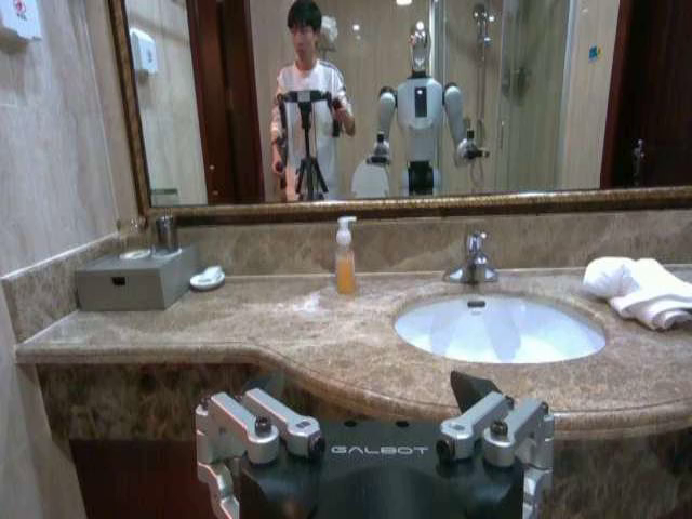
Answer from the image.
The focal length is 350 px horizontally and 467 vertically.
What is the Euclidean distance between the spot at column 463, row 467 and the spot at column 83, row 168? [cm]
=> 118.9
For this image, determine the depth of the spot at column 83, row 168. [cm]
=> 97.6
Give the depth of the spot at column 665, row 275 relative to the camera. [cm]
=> 72.7
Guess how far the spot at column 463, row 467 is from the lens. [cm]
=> 11.3
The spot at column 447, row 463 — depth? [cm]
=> 11.5
